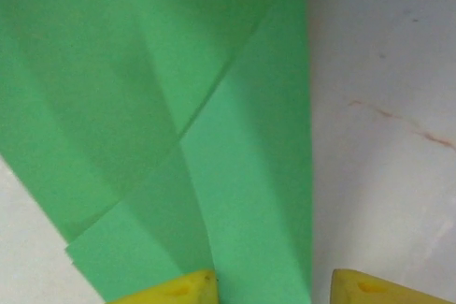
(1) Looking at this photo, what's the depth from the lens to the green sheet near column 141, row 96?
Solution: 0.108m.
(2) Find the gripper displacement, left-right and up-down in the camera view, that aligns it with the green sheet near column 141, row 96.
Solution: 0.039m to the left, 0.040m up.
